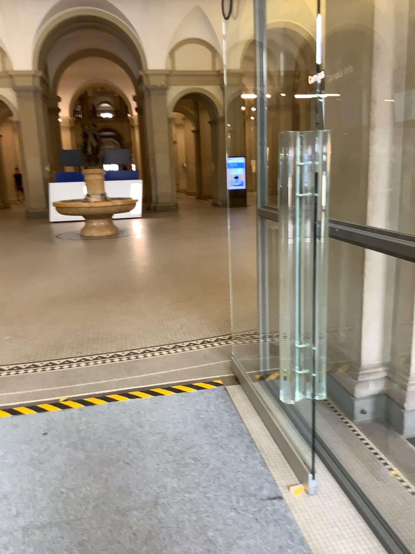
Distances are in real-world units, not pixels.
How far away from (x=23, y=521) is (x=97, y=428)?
0.71 metres

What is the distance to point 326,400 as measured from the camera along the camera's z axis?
2752 mm

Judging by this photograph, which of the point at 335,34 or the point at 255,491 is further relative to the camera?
the point at 335,34

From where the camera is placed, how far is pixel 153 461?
230 centimetres

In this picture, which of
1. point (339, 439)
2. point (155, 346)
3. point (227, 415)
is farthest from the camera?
point (155, 346)

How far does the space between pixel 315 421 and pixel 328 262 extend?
910 mm

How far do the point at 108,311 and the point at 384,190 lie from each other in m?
3.16

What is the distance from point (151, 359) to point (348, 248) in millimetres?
1729

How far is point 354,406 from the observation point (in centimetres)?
261

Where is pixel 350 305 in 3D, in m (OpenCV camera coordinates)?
(0.83, 0.17, 2.71)

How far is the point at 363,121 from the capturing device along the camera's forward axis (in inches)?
93.9

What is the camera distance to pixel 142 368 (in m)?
3.40

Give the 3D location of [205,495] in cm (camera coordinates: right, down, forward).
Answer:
(-1, 97, 203)

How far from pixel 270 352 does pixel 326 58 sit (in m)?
1.99

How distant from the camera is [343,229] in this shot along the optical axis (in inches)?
70.7

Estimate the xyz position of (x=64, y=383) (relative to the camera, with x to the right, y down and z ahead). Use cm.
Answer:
(-99, 74, 319)

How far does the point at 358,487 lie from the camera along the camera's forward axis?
206 cm

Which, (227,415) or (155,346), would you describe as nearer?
(227,415)

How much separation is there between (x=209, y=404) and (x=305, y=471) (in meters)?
0.85

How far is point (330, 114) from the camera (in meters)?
2.68

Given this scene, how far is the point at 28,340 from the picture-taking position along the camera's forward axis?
403 cm

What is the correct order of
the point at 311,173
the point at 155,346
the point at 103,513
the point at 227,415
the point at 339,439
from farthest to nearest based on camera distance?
the point at 155,346 > the point at 227,415 > the point at 339,439 > the point at 103,513 > the point at 311,173

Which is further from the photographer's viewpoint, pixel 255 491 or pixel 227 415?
pixel 227 415
